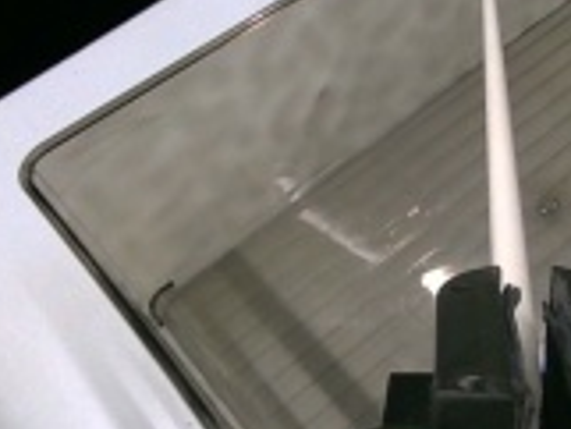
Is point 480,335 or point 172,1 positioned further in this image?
point 172,1

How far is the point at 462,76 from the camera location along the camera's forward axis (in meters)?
0.31

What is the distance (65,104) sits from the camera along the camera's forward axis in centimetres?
37.8

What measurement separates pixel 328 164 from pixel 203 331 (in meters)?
0.08

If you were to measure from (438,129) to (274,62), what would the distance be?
74mm

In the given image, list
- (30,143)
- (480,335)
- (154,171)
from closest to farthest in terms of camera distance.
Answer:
1. (480,335)
2. (154,171)
3. (30,143)

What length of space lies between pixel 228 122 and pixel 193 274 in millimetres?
60

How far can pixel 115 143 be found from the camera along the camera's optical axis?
24.6 centimetres

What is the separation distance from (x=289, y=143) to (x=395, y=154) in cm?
4.2

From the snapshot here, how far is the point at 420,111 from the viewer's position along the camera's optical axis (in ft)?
1.00

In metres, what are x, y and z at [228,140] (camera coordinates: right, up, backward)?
(-0.017, 0.024, -0.268)

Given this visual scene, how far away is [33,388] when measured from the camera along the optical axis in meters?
0.29

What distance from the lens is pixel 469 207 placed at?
27.1cm

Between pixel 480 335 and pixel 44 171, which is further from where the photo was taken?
pixel 44 171

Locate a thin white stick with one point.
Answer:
[505,186]

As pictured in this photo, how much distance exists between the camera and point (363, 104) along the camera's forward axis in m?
0.29

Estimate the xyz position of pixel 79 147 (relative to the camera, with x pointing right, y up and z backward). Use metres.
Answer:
(-0.057, 0.019, -0.239)

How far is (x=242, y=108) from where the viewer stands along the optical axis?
10.40 inches
